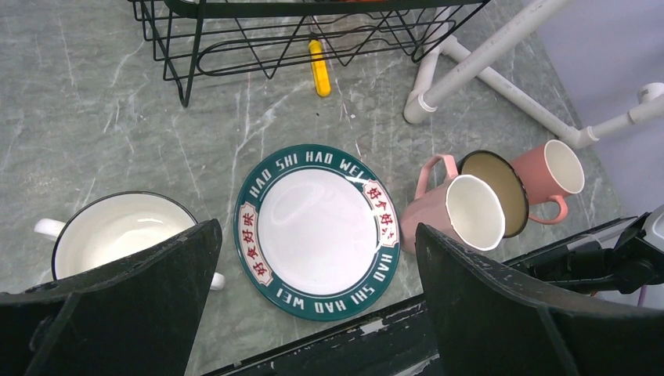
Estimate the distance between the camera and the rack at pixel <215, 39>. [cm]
42.7
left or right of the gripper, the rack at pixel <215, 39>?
left
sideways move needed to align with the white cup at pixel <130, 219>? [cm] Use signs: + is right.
-17.2
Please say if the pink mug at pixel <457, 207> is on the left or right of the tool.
right
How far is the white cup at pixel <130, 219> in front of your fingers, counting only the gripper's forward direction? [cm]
8.4
